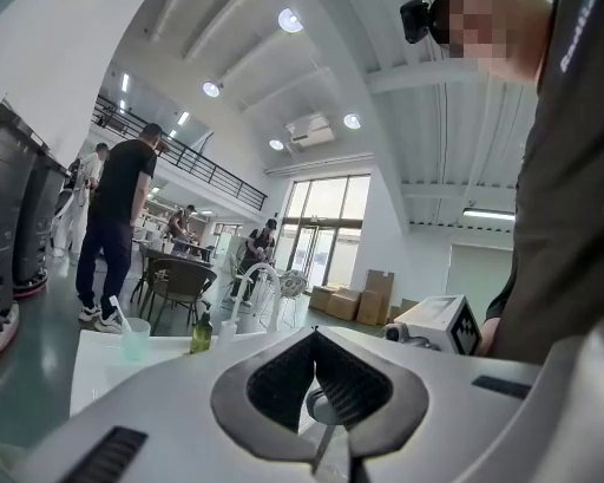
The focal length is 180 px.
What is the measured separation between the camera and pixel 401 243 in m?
4.005

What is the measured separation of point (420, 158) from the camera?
1918 mm

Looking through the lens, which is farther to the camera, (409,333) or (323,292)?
(323,292)

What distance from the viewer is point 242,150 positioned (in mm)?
5963

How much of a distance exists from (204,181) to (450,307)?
6006 millimetres

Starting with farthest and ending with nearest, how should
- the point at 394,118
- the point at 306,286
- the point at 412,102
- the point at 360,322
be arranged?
the point at 360,322 → the point at 306,286 → the point at 394,118 → the point at 412,102

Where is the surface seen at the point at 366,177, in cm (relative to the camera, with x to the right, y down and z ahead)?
(207.3, -207.2, 536.9)

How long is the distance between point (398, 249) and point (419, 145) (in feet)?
9.285

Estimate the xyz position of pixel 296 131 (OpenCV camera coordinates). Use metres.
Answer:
(-0.182, -3.260, 4.790)

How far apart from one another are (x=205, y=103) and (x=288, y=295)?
21.084ft

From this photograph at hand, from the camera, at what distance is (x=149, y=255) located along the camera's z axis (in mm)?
1188

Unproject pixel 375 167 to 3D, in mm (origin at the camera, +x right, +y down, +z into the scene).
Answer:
(2243, -2283, 4949)

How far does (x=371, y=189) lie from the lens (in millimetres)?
4857

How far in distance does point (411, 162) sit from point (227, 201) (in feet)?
17.158

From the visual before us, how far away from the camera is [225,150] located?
219.21 inches

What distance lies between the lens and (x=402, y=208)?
284.2 centimetres

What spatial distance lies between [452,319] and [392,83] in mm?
1678

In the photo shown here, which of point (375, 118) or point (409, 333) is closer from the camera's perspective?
point (409, 333)

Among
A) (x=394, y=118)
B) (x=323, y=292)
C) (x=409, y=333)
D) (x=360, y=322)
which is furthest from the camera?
(x=323, y=292)

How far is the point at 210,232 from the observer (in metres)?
6.521

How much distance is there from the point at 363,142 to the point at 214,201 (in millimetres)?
5010

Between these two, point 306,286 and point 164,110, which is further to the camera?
point 164,110

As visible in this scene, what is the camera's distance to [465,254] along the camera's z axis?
10.443 ft
